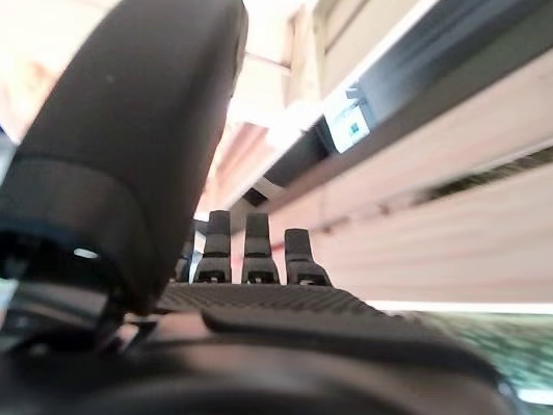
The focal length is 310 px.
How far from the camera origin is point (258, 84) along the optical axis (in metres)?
0.336

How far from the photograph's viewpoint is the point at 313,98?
1.045ft

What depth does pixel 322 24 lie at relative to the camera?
320mm

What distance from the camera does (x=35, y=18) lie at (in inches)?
10.08

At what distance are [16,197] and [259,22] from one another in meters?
0.364

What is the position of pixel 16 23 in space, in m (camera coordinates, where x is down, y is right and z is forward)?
(-0.170, -0.239, 0.248)

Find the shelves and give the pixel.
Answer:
(466,120)

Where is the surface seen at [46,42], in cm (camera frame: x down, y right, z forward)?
(-15.4, -21.3, 25.6)

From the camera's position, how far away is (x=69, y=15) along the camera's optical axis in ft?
0.884

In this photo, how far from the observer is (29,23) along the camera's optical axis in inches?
9.97

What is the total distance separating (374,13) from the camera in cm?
25.8

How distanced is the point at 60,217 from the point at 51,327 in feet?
0.057

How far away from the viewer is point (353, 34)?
0.280 meters
